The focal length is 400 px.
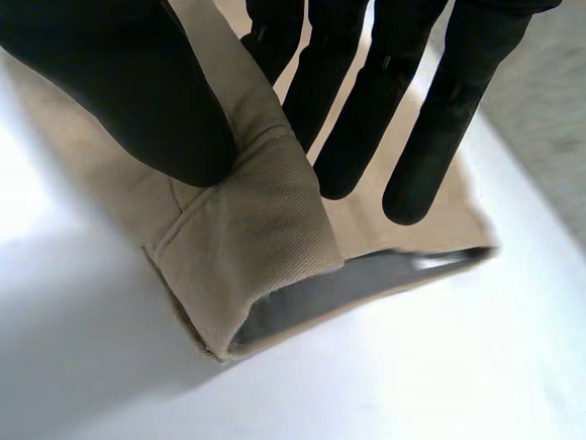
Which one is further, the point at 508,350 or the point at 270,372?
the point at 508,350

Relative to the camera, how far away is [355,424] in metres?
0.23

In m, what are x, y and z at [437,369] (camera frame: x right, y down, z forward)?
(0.103, 0.106, 0.287)

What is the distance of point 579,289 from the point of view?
20.24 inches

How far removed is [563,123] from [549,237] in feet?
0.69

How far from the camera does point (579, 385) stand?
39.9 centimetres

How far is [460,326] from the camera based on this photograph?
1.073ft

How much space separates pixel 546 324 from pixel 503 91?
43.2 cm

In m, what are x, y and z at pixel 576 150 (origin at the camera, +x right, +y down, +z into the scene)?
(0.443, -0.109, 0.627)

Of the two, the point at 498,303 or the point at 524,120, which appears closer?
the point at 498,303

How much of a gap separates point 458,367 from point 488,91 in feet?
1.85

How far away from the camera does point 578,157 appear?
62.6cm

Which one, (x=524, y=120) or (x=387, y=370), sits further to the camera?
(x=524, y=120)

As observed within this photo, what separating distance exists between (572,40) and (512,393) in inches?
21.89

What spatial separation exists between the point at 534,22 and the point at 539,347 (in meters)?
0.52

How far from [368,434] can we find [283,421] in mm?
58

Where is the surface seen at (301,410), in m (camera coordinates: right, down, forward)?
(0.004, 0.100, 0.211)

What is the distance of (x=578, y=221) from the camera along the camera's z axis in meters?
0.64

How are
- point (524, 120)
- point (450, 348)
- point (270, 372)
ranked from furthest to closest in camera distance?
point (524, 120) > point (450, 348) > point (270, 372)

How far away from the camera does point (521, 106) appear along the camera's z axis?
66.6 cm

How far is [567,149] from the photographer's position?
635mm

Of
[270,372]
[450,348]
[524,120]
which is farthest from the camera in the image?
[524,120]

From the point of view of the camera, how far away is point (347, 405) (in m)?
0.23
